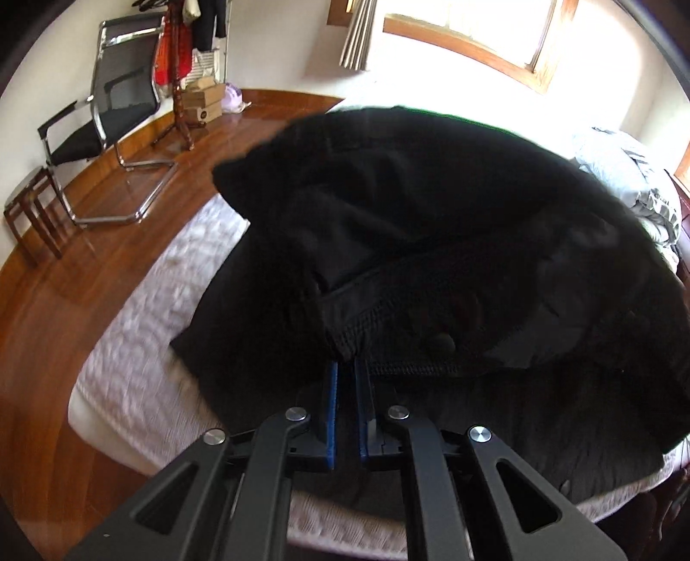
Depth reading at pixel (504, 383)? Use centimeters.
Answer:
The depth is 17.5 cm.
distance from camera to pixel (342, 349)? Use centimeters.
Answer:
Maybe 12.1 cm.
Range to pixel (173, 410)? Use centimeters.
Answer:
Close to 16.0 cm.
